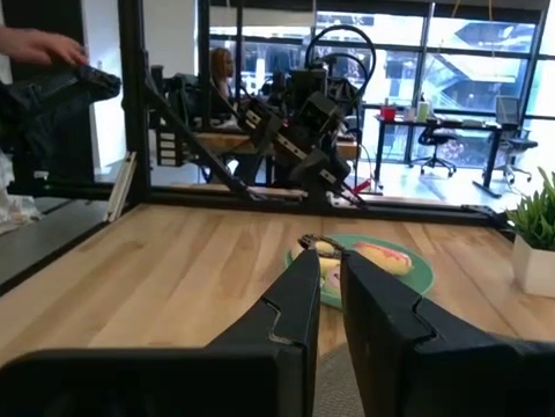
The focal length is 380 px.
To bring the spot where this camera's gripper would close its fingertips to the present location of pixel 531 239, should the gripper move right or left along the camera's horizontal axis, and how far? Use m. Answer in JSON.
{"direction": "right", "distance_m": 0.313}

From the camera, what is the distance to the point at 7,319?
40.5 centimetres

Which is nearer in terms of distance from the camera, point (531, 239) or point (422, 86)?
point (531, 239)

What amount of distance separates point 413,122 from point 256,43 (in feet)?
5.731

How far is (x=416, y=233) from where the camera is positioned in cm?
68.1

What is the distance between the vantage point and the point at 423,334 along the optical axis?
2.36 inches

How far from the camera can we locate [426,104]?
12.162 feet

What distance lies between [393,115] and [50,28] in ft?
9.877

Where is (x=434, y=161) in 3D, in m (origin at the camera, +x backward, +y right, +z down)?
(-3.887, 1.658, -0.494)

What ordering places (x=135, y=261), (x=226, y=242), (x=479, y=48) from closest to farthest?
(x=135, y=261) → (x=226, y=242) → (x=479, y=48)

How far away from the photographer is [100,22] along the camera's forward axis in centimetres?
311.7

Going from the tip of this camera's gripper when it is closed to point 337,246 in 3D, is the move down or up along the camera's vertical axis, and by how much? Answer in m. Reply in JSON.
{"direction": "down", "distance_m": 0.036}

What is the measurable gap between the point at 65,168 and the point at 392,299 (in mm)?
895

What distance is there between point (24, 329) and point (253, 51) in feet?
12.309

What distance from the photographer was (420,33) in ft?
12.215

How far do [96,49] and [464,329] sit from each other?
3686 millimetres

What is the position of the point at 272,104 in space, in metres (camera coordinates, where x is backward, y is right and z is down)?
(-0.602, -0.007, -0.165)

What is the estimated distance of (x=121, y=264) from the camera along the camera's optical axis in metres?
0.529

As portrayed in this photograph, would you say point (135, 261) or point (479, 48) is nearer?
point (135, 261)

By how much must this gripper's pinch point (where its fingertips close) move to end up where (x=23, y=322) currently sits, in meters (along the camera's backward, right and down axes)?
(-0.291, -0.277, 0.098)

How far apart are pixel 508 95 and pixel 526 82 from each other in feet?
0.655

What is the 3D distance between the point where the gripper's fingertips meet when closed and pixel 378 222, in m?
0.645

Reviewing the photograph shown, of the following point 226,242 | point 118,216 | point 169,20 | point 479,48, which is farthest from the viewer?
point 479,48

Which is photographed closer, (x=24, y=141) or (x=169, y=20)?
(x=24, y=141)

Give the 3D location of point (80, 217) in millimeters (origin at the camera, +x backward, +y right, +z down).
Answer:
(-691, -350, 16)

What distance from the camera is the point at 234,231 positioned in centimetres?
66.3

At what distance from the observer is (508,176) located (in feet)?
12.410
